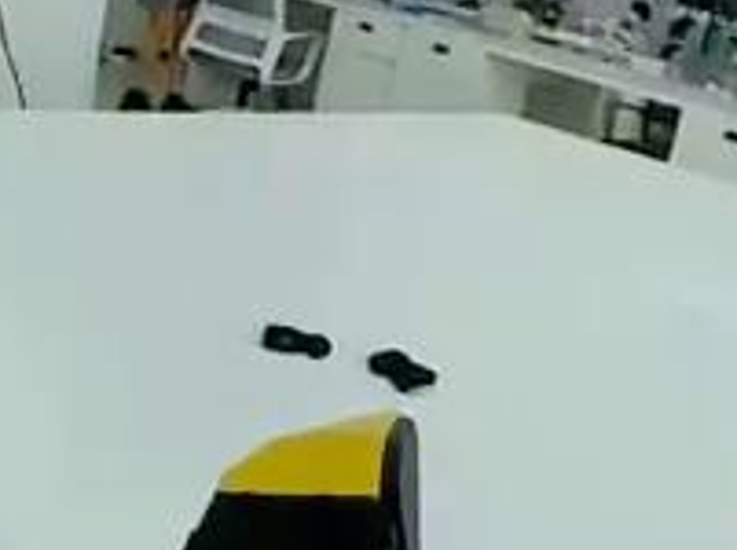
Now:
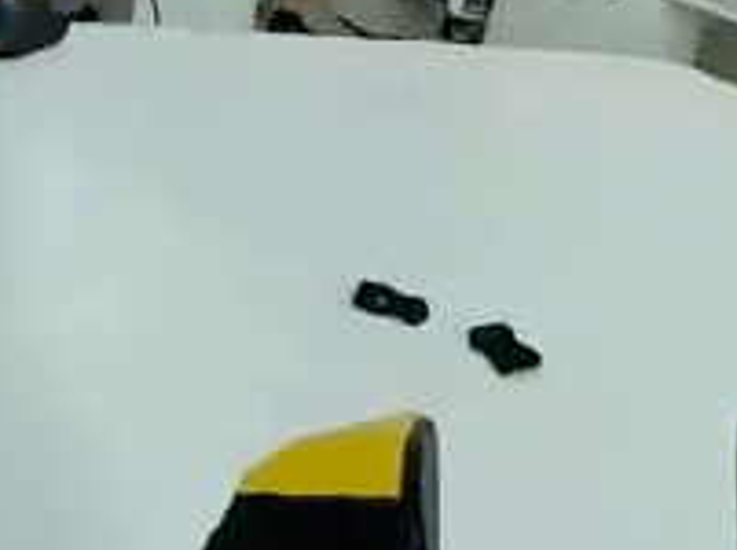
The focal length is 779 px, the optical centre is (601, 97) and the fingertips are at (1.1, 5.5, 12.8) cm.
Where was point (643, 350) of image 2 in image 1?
[541, 368]
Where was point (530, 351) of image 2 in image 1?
[426, 370]
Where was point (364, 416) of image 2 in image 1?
[341, 416]
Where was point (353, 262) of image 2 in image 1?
[252, 308]
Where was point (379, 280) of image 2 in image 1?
[282, 323]
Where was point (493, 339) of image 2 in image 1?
[390, 363]
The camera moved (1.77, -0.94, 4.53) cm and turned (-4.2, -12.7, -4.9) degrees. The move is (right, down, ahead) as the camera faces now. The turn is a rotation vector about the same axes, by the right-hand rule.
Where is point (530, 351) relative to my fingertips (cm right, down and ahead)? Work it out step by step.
Match in image 1: (426, 370)
Lens distortion: too large to triangulate
Estimated depth: about 31.3 cm
Right of the camera: about -3.0 cm
Down from the camera: about 10.7 cm
Offset = (right, down, depth) - fingertips = (-3.0, 10.7, 31.3) - (1.1, 5.5, 12.8) = (-4.1, 5.2, 18.5) cm
Would the fingertips close on that exact spot? no
